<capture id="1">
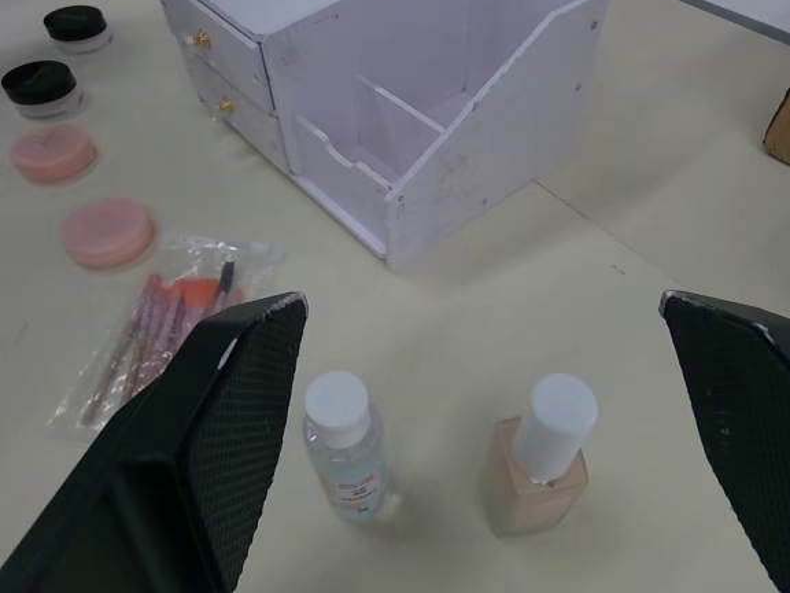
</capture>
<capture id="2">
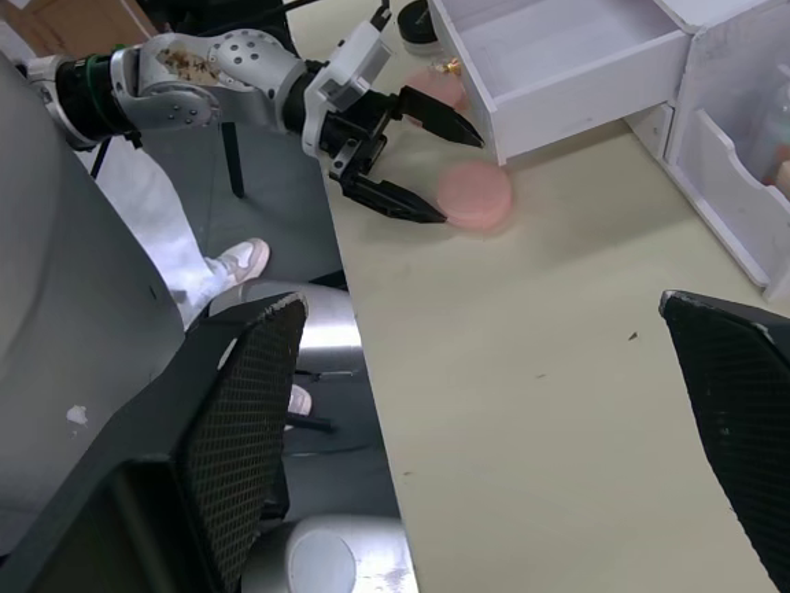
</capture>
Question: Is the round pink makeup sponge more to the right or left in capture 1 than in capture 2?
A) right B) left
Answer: B

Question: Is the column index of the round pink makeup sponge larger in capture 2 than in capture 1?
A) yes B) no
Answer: A

